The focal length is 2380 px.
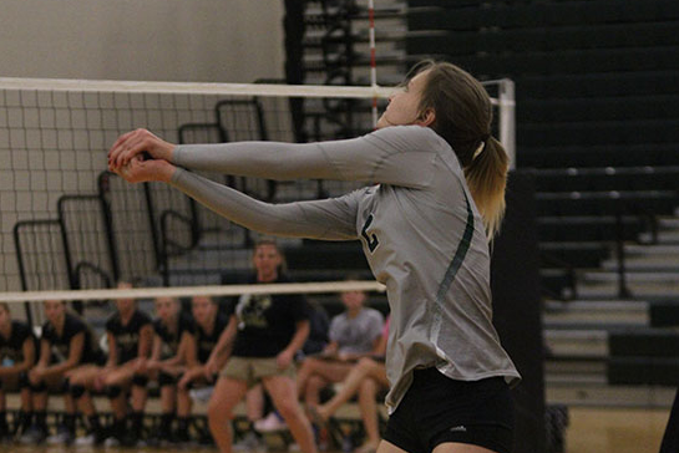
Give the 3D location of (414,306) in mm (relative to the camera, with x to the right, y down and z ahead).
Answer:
(166, 179, 5293)

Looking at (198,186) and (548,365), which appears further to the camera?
(548,365)

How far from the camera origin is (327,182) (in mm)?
22718

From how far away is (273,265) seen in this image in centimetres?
1482

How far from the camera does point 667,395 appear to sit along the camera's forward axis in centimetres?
1896

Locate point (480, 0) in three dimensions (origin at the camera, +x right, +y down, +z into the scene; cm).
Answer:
(135, -217, 2281)

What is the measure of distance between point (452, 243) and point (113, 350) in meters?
12.7

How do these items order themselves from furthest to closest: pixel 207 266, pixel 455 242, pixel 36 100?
pixel 207 266 → pixel 36 100 → pixel 455 242

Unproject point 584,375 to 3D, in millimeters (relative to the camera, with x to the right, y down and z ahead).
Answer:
(1957, 1187, 18987)

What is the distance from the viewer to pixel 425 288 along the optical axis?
526 cm

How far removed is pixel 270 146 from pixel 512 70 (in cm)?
1736

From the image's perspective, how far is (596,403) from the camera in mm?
19159

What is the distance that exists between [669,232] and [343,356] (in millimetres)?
4817

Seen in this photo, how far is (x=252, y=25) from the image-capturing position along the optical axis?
25.7 m

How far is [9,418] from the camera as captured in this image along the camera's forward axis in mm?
19890

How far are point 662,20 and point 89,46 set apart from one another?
547 cm

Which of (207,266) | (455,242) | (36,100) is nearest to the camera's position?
(455,242)

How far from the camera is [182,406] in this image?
17.2 meters

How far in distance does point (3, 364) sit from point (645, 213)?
5857 mm

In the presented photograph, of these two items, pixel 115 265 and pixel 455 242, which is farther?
pixel 115 265

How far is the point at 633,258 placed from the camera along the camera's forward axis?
20.5 metres

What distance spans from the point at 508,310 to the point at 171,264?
12701 mm

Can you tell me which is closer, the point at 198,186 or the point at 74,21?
the point at 198,186
